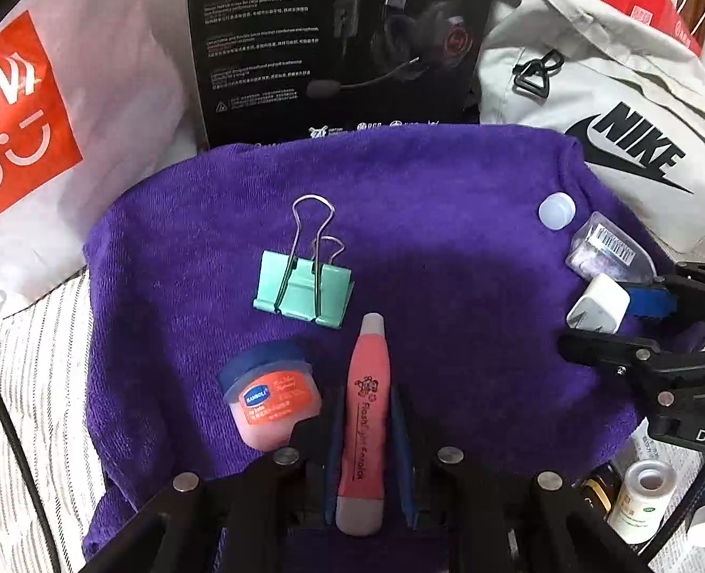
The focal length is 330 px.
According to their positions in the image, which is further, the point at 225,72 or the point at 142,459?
the point at 225,72

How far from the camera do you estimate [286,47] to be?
0.162 meters

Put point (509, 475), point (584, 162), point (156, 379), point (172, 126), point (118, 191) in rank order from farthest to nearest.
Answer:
point (584, 162) → point (172, 126) → point (118, 191) → point (156, 379) → point (509, 475)

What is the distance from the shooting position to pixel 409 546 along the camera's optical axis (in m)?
0.089

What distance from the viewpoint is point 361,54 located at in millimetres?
181

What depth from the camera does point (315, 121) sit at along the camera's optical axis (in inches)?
8.45

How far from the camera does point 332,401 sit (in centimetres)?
10.4

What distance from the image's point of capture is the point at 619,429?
0.113m

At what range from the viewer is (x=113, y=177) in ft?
0.446

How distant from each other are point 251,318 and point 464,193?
0.517 feet

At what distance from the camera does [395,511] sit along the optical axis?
0.319 ft

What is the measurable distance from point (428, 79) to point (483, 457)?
0.817ft

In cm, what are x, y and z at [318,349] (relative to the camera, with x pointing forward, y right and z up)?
(13.7, -1.5, -2.7)

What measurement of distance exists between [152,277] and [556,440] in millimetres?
208

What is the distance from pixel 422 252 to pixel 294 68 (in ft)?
0.482

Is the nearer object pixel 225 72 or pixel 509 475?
pixel 509 475

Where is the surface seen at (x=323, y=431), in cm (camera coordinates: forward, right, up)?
(8.8, -0.9, -4.2)

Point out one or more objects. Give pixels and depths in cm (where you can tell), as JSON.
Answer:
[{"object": "Miniso bag", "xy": [15, 117]}, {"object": "pink tube", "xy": [368, 420], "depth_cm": 10.8}, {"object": "blue lid", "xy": [262, 359], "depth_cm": 11.4}, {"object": "green binder clip", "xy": [304, 290], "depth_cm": 14.0}, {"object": "purple towel", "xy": [424, 197], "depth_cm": 20.0}]
